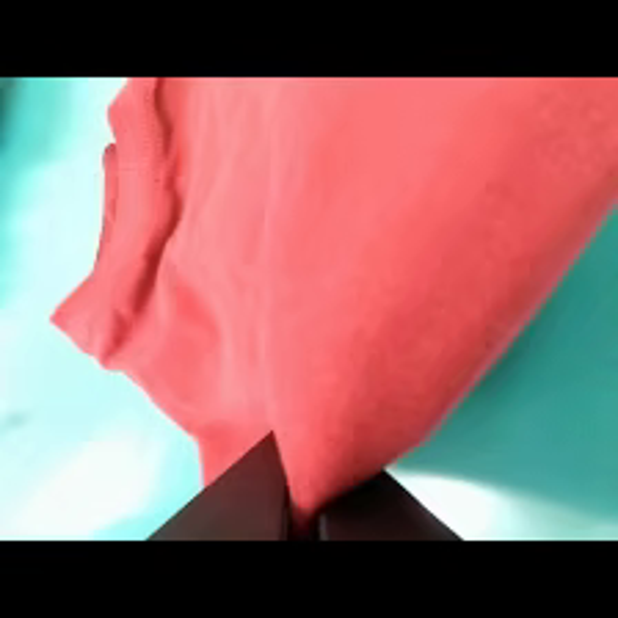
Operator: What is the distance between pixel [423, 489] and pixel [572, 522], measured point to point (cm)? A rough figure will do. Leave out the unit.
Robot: 6
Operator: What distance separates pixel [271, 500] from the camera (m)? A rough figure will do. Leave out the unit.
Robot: 0.12
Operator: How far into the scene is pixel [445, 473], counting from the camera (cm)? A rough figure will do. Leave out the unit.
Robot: 25
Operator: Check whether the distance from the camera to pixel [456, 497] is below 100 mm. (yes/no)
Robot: No
